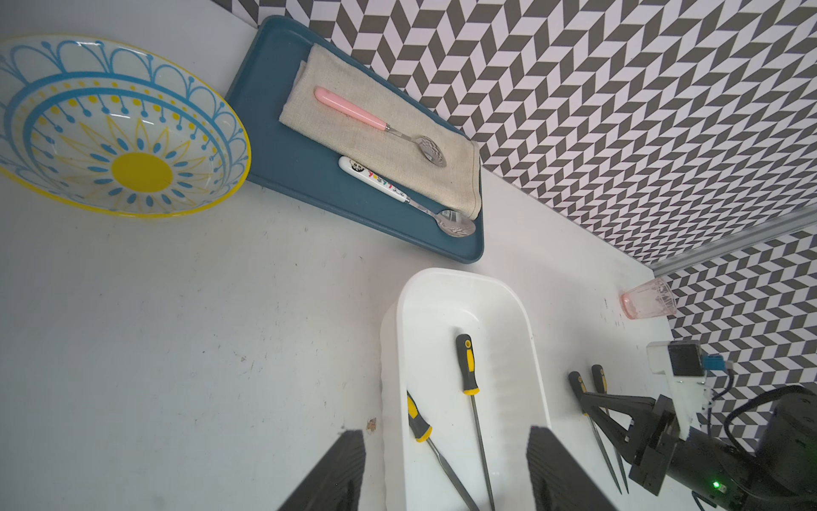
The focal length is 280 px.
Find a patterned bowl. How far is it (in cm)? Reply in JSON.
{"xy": [123, 139], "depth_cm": 22.0}
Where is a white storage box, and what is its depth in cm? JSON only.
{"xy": [449, 302], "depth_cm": 34.7}
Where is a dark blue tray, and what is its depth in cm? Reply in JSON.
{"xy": [293, 165], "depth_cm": 29.9}
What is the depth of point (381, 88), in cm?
38.3
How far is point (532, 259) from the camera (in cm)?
51.7
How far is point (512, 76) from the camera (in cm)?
39.5
